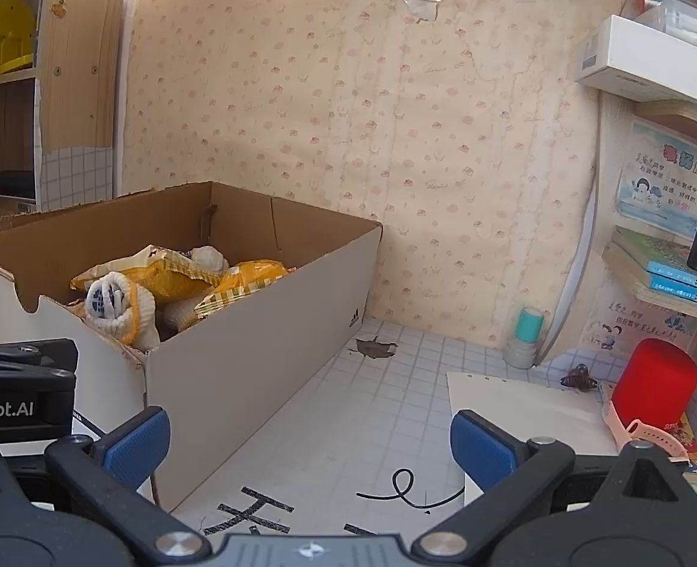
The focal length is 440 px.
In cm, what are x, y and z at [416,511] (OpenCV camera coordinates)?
(4.7, 14.9, 26.8)

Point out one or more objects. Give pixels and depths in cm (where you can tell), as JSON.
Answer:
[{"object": "small green-capped bottle", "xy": [525, 338], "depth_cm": 45.5}, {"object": "pink watch strap", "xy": [637, 430]}, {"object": "white sheet", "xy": [523, 401], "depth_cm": 40.2}, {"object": "red cylinder", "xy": [658, 383], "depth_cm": 31.9}]

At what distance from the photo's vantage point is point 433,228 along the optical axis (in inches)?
18.32

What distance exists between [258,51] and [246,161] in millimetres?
130

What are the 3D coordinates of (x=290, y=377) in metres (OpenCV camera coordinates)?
(-0.045, 0.074, 0.346)

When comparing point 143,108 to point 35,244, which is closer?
point 35,244

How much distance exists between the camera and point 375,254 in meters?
0.462

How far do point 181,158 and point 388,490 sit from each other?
44.6 centimetres

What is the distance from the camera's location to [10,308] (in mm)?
229

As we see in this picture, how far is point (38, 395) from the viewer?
0.309 ft

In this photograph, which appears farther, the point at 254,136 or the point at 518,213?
the point at 254,136

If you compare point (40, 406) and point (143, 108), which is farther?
point (143, 108)

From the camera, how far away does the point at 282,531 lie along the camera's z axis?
0.238 m

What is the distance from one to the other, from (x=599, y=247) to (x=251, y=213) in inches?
14.94

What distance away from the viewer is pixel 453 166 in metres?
0.437

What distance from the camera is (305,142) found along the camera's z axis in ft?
1.542

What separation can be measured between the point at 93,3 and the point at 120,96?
0.139 meters

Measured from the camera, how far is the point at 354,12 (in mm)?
405
